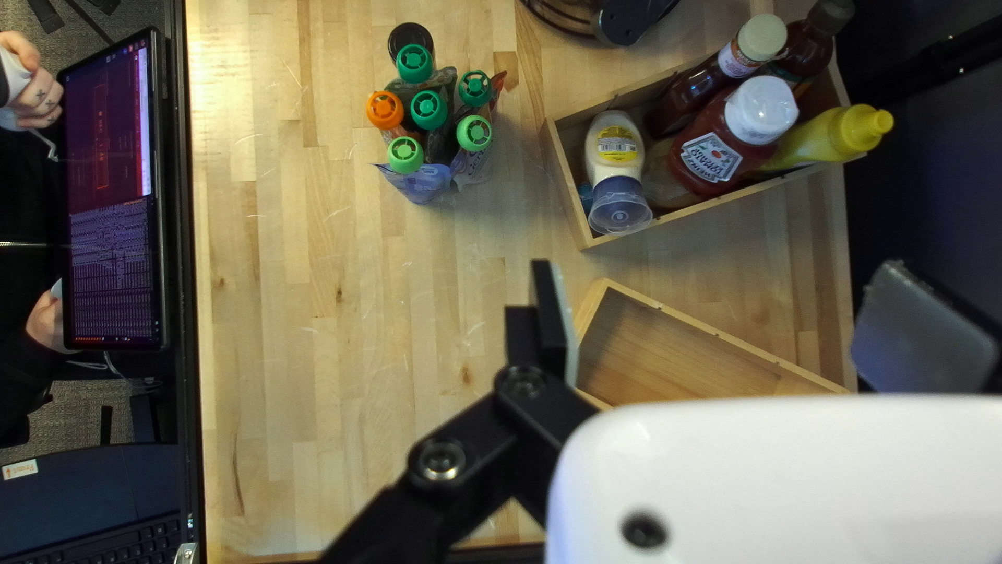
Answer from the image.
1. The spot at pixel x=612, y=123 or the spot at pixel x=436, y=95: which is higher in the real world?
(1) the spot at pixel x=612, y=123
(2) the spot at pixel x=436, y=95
(2)
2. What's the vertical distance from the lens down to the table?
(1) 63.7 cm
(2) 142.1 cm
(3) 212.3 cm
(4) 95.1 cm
(1)
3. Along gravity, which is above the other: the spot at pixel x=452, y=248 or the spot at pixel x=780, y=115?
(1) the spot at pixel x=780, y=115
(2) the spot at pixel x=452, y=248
(1)
